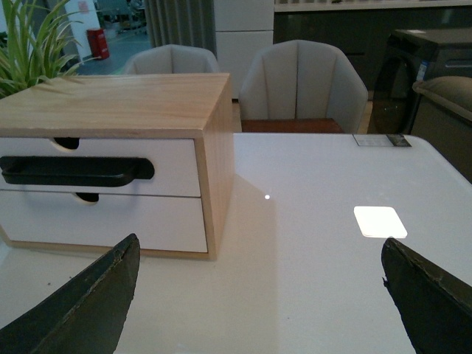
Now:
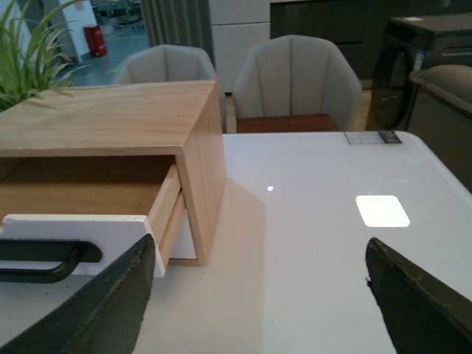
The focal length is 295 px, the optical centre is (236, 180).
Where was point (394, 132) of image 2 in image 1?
[403, 136]
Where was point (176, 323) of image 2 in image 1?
[186, 317]
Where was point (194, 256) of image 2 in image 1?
[204, 249]
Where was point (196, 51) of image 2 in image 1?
[203, 51]
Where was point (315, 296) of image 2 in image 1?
[331, 294]
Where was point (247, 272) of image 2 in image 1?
[259, 268]
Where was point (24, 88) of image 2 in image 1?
[32, 75]
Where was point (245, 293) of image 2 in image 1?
[258, 288]
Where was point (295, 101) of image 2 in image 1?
[300, 105]
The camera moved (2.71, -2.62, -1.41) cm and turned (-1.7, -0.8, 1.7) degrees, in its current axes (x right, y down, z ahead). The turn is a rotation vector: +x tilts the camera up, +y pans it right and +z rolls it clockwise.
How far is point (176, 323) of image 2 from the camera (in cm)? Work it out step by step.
In image 1: (186, 317)
Lens distortion: small
With the camera's turn undone = (186, 317) rotated by (1.7, 0.8, -1.7) degrees = (195, 308)
Disparity in x = 195 - 176 = 19 px
Pixels from centre = 195 - 236 = -41 px
Depth = (focal length * move right - pixels from centre * move ahead) / disparity = (295 * 2.71 - (-41) * (-1.41)) / 19 = (799.45 - 57.81) / 19 = 741.64 / 19 = 39.0 cm
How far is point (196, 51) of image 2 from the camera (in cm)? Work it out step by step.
In image 1: (203, 51)
Lens distortion: small
With the camera's turn undone = (203, 51) rotated by (1.7, 0.8, -1.7) degrees = (203, 42)
Disparity in y = 42 - 51 = -9 px, too small to triangulate
Estimated depth ~ 115.6 cm
